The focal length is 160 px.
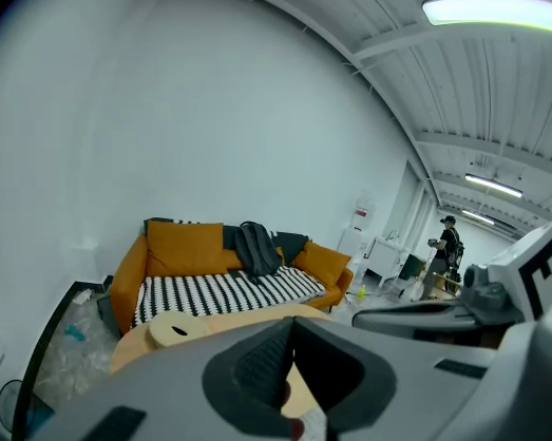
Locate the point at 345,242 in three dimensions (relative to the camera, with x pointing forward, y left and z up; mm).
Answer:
(2001, -934, -281)

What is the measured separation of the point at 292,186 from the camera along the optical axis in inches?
59.61

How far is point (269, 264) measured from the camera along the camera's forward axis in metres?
1.205

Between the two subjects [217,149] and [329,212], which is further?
[329,212]

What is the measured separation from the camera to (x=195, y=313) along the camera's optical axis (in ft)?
2.221

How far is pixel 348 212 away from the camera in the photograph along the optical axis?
6.546 feet

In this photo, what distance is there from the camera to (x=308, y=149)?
1.481 meters

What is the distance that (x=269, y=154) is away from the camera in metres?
1.330

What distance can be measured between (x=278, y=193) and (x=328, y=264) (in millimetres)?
798

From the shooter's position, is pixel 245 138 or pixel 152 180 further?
pixel 245 138

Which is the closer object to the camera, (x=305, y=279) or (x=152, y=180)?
(x=152, y=180)

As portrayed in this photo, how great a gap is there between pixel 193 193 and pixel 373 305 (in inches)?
94.81

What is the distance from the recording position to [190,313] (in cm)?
66.7

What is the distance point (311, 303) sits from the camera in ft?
3.541

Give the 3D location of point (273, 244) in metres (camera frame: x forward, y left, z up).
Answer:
(1.355, 0.020, -0.204)

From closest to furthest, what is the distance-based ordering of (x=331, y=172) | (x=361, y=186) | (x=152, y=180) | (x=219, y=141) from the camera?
1. (x=152, y=180)
2. (x=219, y=141)
3. (x=331, y=172)
4. (x=361, y=186)

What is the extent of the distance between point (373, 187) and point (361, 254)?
1.021 meters

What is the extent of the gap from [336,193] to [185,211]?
1.555 m

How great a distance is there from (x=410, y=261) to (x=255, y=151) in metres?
3.919

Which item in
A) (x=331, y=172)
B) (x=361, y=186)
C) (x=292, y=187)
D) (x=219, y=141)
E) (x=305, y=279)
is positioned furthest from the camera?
(x=361, y=186)

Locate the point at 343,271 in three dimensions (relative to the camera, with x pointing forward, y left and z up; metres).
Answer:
(1.320, -0.613, -0.461)

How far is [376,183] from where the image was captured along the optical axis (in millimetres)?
2127

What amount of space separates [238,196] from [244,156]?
325 millimetres
